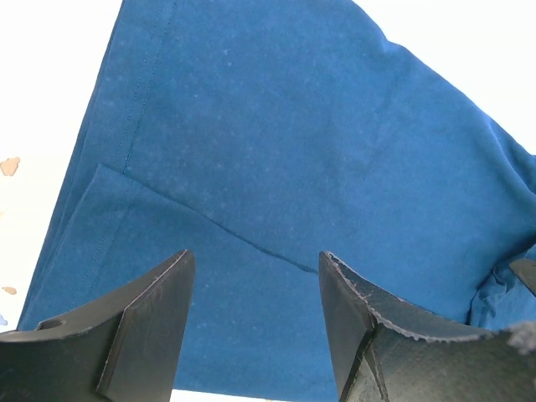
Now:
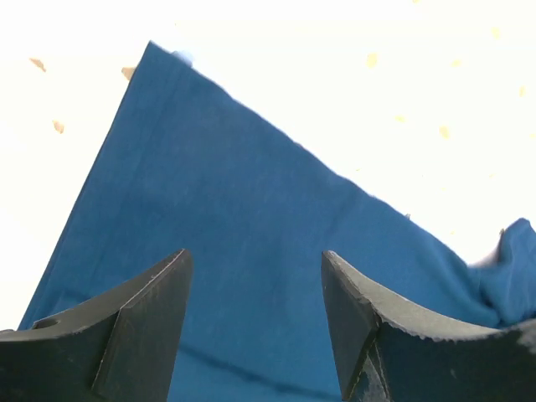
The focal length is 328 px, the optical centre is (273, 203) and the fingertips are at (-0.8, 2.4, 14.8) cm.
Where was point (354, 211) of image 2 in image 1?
[409, 84]
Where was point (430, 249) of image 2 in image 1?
[488, 135]
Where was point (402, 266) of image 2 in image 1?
[459, 153]
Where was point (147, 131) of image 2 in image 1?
out of view
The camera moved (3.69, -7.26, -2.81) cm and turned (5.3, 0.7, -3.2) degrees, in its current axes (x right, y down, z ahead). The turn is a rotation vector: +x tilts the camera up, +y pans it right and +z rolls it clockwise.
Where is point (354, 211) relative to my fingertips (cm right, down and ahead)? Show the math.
Match in image 1: (409, 84)
Lens distortion: small
Corrected for the turn = (409, 84) rotated by (-5.3, -0.7, 3.2) degrees = (406, 125)
Parallax in y = 125 − 211 = -86 px
Pixels from centre = 125 − 203 = -78 px
Depth = (focal length × move down − pixels from centre × move ahead) / parallax = (328 × (-7.26) − (-78) × (-2.81)) / (-86) = (-2381.28 − 219.18) / (-86) = -2600.46 / (-86) = 30.2 cm
Right of the camera = (x − centre x) × depth / focal length = (354 − 273) × 30.2 / 328 = 7.5 cm
Down from the camera = (y − centre y) × depth / focal length = (211 − 203) × 30.2 / 328 = 0.7 cm
From the fingertips = (right, down, depth) − fingertips = (7.5, 0.7, 30.2) − (-0.8, 2.4, 14.8) = (8.3, -1.7, 15.4) cm
Would closing now pinch that exact spot? no
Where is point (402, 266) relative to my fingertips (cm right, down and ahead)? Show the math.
Match in image 1: (459, 153)
Lens distortion: small
Corrected for the turn = (459, 153) rotated by (-5.3, -0.7, 3.2) degrees = (454, 194)
Parallax in y = 194 − 266 = -72 px
Pixels from centre = 194 − 203 = -9 px
Depth = (focal length × move down − pixels from centre × move ahead) / parallax = (328 × (-7.26) − (-9) × (-2.81)) / (-72) = (-2381.28 − 25.29) / (-72) = -2406.57 / (-72) = 33.4 cm
Right of the camera = (x − centre x) × depth / focal length = (402 − 273) × 33.4 / 328 = 13.1 cm
Down from the camera = (y − centre y) × depth / focal length = (266 − 203) × 33.4 / 328 = 6.4 cm
From the fingertips = (right, down, depth) − fingertips = (13.1, 6.4, 33.4) − (-0.8, 2.4, 14.8) = (13.9, 4.0, 18.6) cm
Would closing now pinch that exact spot? no
